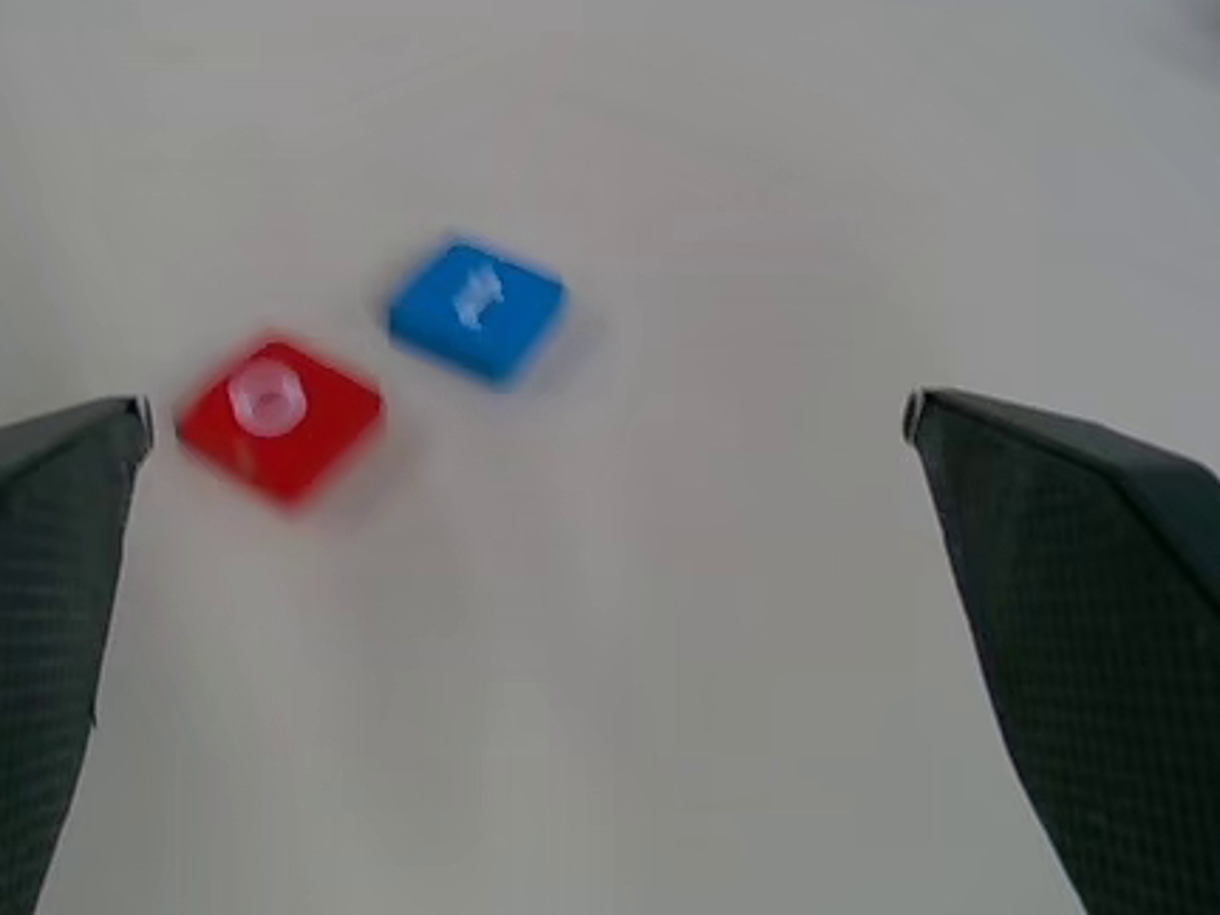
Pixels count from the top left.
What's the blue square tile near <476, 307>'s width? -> 0.034 meters
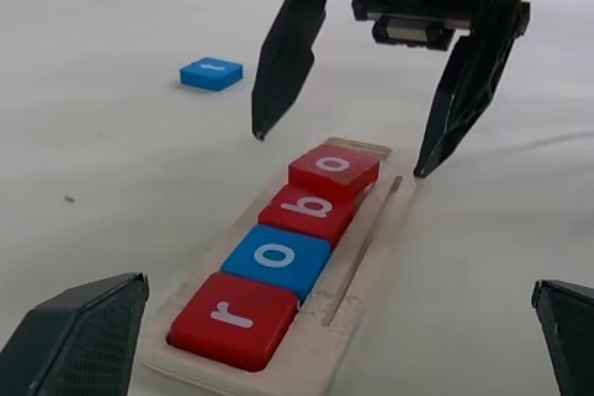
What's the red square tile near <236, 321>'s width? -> 0.033 meters
